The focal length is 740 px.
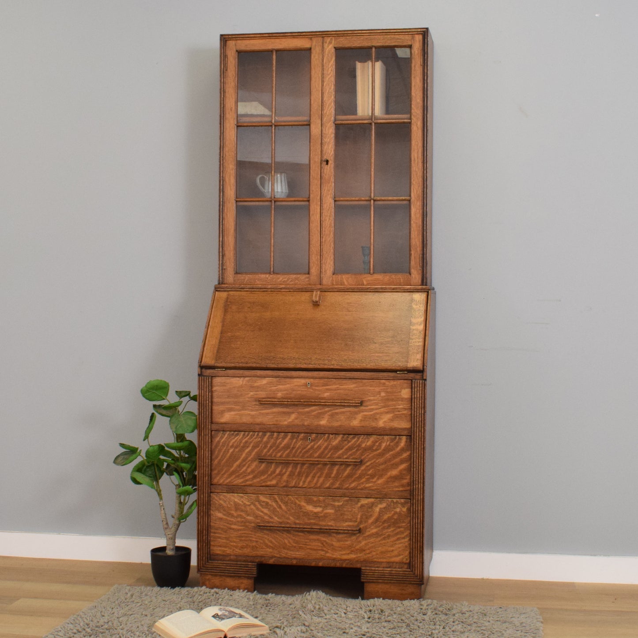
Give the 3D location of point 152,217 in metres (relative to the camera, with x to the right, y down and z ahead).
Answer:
(-0.60, -0.37, 2.65)

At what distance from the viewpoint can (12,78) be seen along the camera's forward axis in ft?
8.93

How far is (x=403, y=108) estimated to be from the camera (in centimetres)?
231

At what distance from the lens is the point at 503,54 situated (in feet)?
8.16

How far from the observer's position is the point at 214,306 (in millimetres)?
2332

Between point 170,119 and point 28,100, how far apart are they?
0.55m

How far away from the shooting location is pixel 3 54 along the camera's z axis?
2.72m

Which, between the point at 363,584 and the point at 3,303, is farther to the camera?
the point at 3,303

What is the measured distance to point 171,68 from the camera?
8.66ft

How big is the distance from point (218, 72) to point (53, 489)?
1.63 meters

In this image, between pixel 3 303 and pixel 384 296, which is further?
pixel 3 303

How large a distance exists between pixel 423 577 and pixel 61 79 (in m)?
2.13

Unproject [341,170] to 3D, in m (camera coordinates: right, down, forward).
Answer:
(0.07, -0.47, 2.35)

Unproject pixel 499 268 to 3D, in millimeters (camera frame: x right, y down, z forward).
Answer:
(612, -171, 2492)

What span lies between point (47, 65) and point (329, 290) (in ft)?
4.55

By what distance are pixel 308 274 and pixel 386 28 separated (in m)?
0.92

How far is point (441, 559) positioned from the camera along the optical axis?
2.50 metres

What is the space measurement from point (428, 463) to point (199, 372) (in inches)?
29.9

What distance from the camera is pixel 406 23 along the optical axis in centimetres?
253

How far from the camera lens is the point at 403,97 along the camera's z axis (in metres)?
2.31
